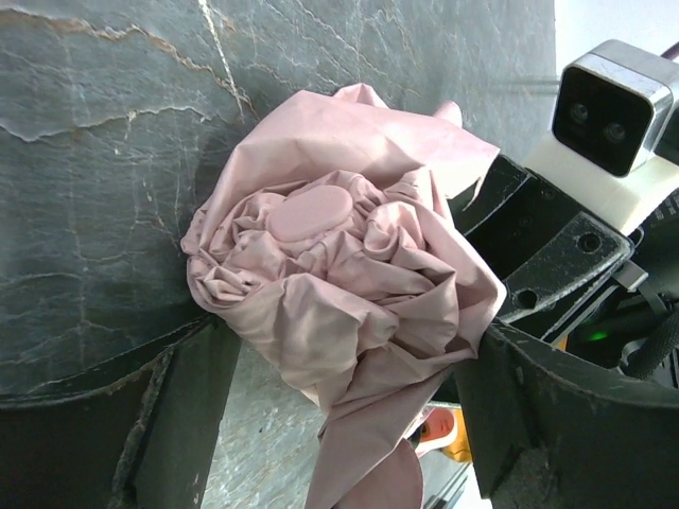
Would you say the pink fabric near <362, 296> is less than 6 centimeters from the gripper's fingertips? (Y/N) Y
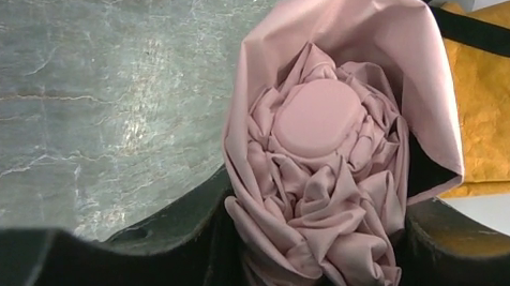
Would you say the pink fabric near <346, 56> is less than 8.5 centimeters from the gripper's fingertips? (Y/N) Y
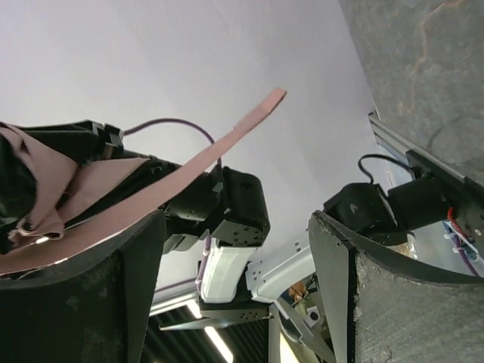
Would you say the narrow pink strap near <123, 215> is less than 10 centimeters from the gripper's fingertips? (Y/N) Y
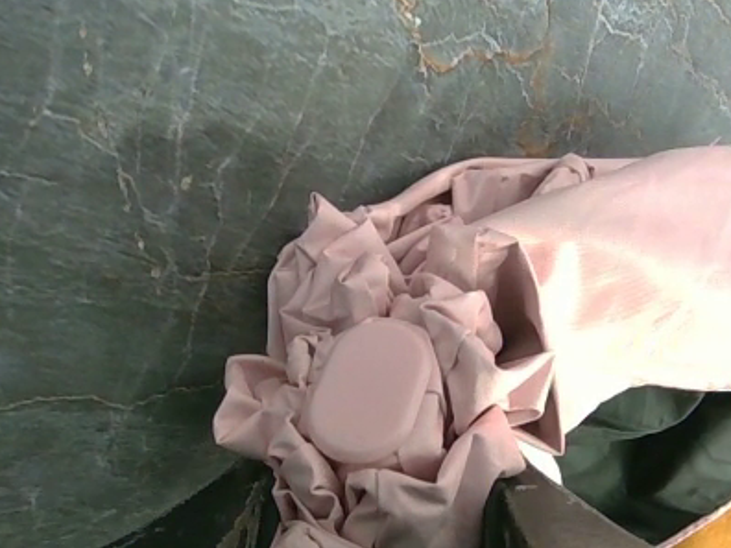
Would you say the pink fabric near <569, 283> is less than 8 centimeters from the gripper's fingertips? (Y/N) Y
